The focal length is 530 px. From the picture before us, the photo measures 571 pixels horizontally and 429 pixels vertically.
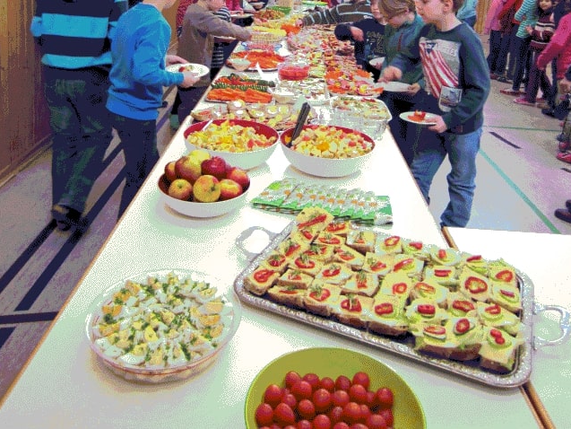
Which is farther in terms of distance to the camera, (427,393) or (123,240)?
(123,240)

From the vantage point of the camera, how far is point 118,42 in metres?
2.63

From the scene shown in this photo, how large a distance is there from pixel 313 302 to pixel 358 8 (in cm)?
492

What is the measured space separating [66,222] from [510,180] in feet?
11.1

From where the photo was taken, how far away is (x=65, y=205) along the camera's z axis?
3.12 metres

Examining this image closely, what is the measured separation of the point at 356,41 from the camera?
4.68 metres

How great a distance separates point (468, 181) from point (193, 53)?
7.88 feet

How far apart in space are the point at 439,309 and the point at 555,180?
3807 mm

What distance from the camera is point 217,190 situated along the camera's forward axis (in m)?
1.59

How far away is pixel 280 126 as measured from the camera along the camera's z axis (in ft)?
7.59

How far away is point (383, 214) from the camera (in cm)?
164

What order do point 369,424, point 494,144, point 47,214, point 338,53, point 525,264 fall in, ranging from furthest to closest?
1. point 494,144
2. point 338,53
3. point 47,214
4. point 525,264
5. point 369,424

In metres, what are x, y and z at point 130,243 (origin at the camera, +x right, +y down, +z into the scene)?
(-0.43, 0.08, 1.47)

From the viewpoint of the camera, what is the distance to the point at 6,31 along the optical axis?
3.56 metres

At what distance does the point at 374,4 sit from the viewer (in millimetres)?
4382

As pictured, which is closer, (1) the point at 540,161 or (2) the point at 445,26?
(2) the point at 445,26

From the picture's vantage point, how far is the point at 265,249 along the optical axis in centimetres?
139

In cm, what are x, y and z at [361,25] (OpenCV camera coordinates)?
(66, -163, 454)

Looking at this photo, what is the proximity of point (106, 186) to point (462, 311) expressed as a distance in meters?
3.15

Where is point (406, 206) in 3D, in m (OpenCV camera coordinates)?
(0.40, -0.03, 1.76)

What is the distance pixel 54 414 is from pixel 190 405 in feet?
0.78

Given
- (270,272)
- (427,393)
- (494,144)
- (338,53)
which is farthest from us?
(494,144)
